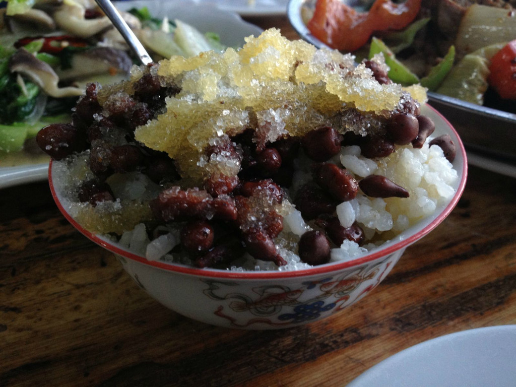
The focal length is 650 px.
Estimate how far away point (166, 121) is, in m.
0.17
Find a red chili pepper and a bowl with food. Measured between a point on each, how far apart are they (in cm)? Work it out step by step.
Red chili pepper: at (54, 43), depth: about 31.0 cm
Bowl with food: at (257, 177), depth: about 17.5 cm
Gap across the image: about 11.8 cm
Depth gap = 31.0 - 17.5 = 13.5 cm
Total distance = sqrt(gap across the image^2 + depth gap^2) = sqrt(11.8^2 + 13.5^2) = 17.9 cm
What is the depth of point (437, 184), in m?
0.18
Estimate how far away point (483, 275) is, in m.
0.21
